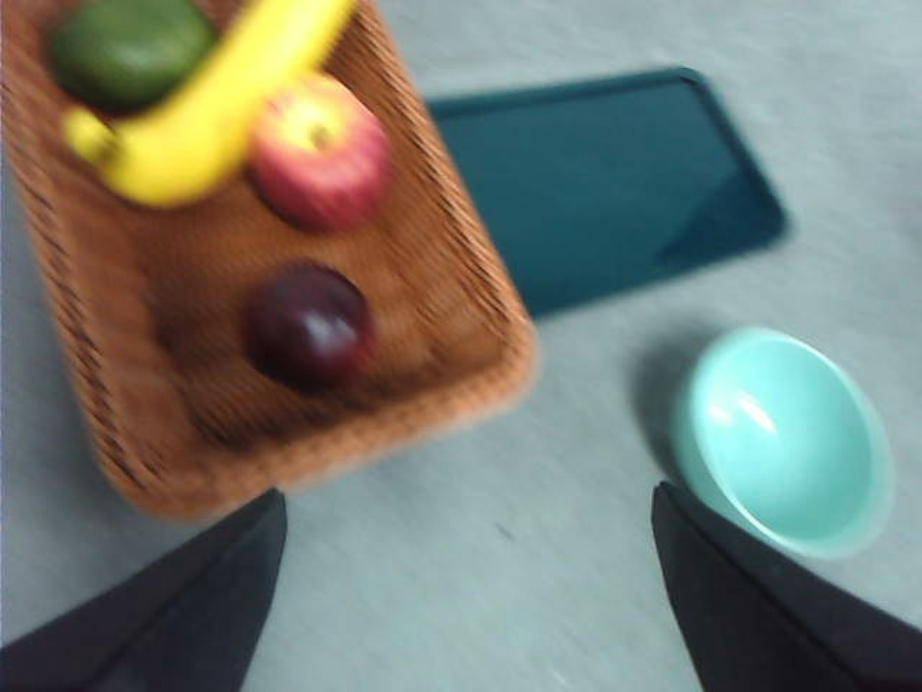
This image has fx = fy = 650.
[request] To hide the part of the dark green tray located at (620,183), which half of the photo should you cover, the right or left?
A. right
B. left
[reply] A. right
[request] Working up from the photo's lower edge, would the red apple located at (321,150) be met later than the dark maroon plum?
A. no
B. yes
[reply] B. yes
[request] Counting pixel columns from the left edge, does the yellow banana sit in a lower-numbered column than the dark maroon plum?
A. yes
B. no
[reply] A. yes
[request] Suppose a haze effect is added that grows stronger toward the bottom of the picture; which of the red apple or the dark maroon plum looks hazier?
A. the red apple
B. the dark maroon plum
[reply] B. the dark maroon plum
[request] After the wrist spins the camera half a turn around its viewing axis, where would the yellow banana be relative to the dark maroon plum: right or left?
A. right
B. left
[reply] A. right
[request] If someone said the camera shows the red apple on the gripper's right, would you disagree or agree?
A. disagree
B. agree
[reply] A. disagree
